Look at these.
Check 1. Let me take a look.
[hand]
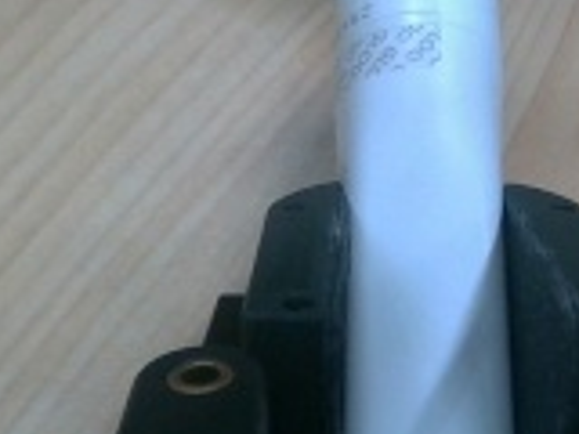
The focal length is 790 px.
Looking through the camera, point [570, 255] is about 8.4 centimeters away.
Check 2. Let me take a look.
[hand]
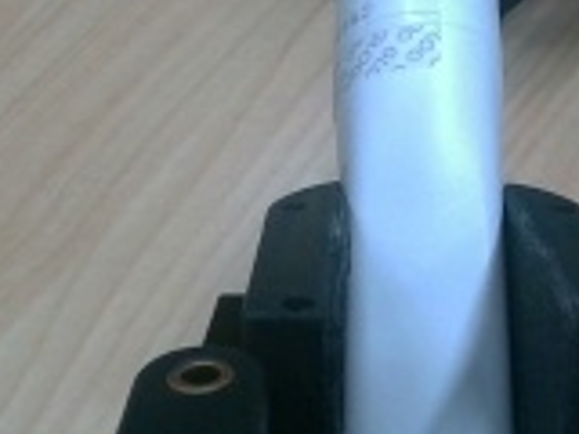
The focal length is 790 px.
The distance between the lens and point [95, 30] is 24.8 centimeters.
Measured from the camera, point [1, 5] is 26.0 centimeters away.
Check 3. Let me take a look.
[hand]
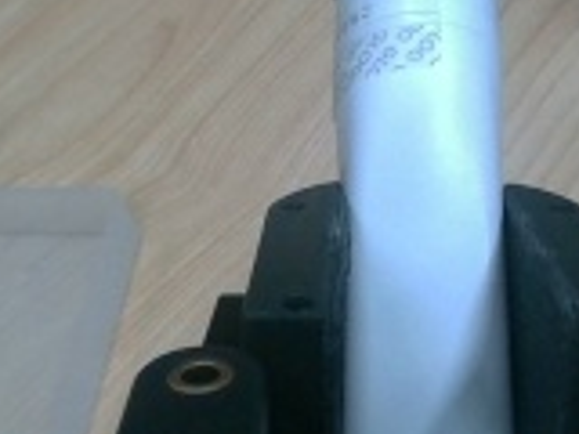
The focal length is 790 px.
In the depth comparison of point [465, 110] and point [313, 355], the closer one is point [313, 355].
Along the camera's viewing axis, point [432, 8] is 11.0 centimeters out.
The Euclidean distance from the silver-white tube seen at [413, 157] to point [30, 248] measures 16.1 centimeters.
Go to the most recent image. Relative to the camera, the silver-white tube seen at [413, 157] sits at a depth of 9.9 centimeters.
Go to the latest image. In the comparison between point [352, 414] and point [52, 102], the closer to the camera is point [352, 414].
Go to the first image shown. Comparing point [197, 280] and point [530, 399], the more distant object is point [197, 280].
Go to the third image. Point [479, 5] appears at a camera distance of 11.5 centimeters.
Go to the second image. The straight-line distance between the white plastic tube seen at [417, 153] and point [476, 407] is 3.2 centimeters.
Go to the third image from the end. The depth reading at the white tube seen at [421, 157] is 9.8 centimeters.
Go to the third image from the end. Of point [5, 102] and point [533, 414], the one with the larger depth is point [5, 102].
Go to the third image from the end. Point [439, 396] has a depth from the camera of 8.9 centimeters.
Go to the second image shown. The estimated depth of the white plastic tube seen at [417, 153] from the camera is 9.9 centimeters.
